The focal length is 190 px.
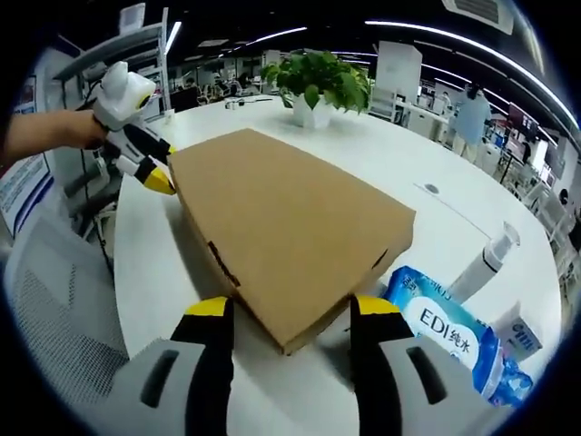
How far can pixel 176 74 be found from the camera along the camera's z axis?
4.088 m

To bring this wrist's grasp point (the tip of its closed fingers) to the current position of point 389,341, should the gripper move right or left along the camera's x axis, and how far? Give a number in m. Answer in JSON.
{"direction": "right", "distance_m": 0.029}

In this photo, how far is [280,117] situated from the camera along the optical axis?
742mm

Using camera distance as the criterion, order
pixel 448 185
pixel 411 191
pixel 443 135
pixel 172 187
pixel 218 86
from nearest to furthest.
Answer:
1. pixel 172 187
2. pixel 411 191
3. pixel 448 185
4. pixel 443 135
5. pixel 218 86

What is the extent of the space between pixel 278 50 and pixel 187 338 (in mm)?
7280

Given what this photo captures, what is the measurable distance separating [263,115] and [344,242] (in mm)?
822

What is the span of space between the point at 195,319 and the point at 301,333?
0.054 m

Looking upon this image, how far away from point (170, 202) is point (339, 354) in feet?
1.135

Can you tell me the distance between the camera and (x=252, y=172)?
179 millimetres

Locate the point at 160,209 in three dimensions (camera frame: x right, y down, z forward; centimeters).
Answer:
(-23.4, -0.9, 28.5)

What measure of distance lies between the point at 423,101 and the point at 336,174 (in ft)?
18.768

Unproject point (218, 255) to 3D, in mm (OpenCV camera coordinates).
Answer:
(-45, 25, 111)

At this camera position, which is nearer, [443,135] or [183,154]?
[183,154]

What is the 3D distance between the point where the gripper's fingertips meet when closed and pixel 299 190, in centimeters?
8.1

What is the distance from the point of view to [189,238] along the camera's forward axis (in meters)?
0.239

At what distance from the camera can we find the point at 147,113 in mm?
1435

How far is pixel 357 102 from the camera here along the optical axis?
1.652 ft

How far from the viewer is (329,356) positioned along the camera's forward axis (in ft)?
0.446

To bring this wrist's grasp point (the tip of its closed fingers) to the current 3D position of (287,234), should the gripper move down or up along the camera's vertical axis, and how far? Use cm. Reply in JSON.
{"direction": "up", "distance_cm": 4.2}

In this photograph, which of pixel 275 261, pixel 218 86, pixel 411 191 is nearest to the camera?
pixel 275 261

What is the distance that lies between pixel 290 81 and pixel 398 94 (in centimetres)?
533.6

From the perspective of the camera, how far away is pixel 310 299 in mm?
91

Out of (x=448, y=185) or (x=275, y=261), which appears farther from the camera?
(x=448, y=185)

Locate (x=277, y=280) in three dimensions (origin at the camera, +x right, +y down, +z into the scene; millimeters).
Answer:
(-8, 36, 99)

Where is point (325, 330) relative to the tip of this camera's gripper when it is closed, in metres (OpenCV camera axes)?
(0.021, 0.055, 0.029)

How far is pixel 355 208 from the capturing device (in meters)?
0.141
